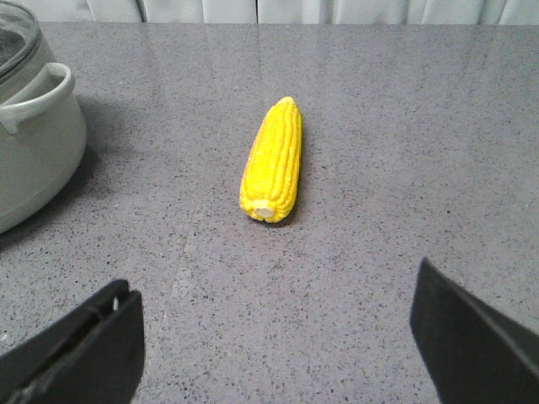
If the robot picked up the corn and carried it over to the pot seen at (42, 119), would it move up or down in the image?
up
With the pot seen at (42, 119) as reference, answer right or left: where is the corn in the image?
right
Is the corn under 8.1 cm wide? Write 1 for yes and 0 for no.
1
